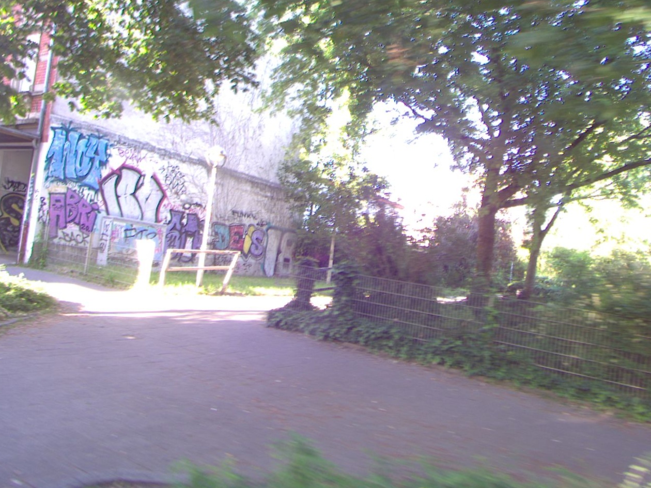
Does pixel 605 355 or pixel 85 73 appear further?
pixel 85 73

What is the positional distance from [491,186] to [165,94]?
7.38 m

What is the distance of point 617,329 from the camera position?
6.28 meters

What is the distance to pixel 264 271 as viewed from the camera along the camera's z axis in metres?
22.3

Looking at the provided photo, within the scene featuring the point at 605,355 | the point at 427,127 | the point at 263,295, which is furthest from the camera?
the point at 263,295

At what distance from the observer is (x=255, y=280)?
64.1 feet

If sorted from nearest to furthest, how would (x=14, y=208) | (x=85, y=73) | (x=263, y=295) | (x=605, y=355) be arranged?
(x=605, y=355), (x=85, y=73), (x=263, y=295), (x=14, y=208)

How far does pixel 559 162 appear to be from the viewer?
32.1ft

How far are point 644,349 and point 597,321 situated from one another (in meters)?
0.59

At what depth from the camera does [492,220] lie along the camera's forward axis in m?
14.4

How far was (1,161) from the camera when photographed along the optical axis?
16.6m

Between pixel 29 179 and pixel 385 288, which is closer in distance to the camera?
pixel 385 288

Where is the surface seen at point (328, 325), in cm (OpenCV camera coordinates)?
(6, 133, 867)

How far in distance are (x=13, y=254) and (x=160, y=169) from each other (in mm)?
5442

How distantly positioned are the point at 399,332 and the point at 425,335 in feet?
1.81

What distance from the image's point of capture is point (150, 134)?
56.6 feet

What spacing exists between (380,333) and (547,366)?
248 cm

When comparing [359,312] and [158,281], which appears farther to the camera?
[158,281]

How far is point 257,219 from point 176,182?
4.30m

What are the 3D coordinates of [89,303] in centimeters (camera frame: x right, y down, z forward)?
(-449, 110, 987)

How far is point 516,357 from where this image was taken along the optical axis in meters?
6.89

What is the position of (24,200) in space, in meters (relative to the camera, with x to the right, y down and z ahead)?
(-10.00, -1.41, 17.30)

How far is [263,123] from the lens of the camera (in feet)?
70.6
